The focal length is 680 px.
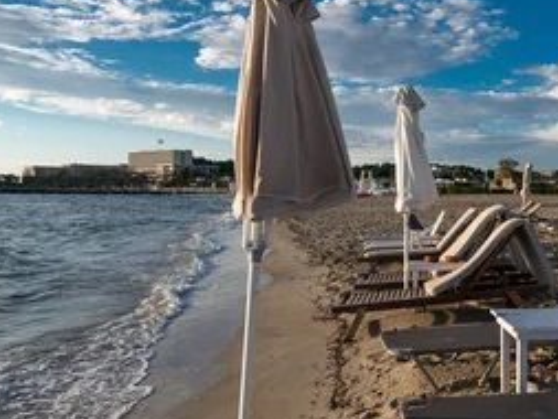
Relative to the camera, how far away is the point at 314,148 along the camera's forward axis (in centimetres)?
343

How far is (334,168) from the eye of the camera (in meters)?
3.44

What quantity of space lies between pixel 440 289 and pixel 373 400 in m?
1.49

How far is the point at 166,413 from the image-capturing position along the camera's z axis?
208 inches

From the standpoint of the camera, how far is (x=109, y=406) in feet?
18.2

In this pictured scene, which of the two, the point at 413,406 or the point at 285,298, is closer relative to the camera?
the point at 413,406

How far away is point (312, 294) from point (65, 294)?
177 inches

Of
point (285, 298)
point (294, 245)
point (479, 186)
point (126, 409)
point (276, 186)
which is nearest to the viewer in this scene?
point (276, 186)

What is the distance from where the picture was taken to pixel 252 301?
10.6 feet

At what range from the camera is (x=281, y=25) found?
3166 mm

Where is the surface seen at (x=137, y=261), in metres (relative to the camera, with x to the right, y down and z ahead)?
(-3.15, 1.19, 16.35)

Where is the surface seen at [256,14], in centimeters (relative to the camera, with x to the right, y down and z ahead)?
(-9, -92, 324)

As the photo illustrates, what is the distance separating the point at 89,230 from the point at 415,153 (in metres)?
22.1

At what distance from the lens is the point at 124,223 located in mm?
33017

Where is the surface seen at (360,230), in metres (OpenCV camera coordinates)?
(2.45, 0.62, 19.67)

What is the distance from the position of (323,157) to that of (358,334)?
3.72m

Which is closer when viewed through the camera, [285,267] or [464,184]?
[285,267]

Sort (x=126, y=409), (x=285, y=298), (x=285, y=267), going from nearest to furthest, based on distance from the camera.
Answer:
(x=126, y=409) → (x=285, y=298) → (x=285, y=267)

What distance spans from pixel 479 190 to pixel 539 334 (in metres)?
58.2

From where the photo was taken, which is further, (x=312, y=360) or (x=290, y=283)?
(x=290, y=283)

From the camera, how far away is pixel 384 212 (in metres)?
28.1

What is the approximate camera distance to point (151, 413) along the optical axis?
533cm

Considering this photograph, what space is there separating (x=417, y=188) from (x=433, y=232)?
148 inches
